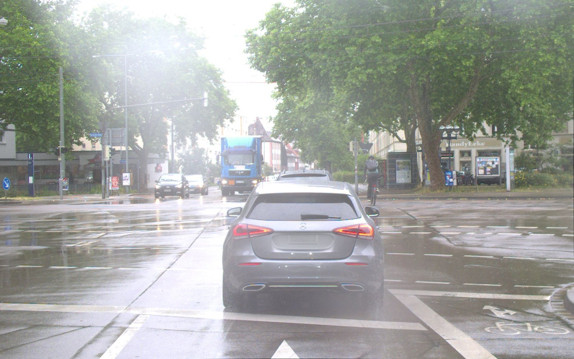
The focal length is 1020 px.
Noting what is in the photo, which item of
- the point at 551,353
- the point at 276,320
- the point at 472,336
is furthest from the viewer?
the point at 276,320

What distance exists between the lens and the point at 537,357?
847 centimetres

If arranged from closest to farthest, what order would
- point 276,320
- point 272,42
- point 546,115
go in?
point 276,320 → point 272,42 → point 546,115

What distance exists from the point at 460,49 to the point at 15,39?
3426 centimetres

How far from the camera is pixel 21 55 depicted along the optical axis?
238ft

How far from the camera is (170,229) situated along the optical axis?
34.0ft

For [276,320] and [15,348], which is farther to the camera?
[276,320]

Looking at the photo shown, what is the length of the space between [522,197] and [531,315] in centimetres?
4078

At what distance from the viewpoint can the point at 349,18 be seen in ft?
194

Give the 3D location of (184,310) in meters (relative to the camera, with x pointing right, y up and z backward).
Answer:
(-1.04, -1.38, -10.57)

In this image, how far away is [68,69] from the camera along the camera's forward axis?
74928 mm

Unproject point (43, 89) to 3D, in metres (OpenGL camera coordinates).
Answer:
(-17.65, 6.26, -74.79)

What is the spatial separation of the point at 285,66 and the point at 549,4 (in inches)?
586

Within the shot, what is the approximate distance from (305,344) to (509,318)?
2.24 metres

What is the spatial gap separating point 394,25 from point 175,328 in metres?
55.8

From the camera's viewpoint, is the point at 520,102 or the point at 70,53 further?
the point at 70,53

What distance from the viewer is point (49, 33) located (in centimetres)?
7462

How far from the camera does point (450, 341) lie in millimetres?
9347

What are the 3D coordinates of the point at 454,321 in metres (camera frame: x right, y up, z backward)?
(1.71, -1.46, -10.33)

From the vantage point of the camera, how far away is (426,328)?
10220 mm

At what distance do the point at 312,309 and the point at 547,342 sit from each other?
2404 millimetres

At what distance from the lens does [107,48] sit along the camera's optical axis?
7927 cm

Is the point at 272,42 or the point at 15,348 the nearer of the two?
the point at 15,348
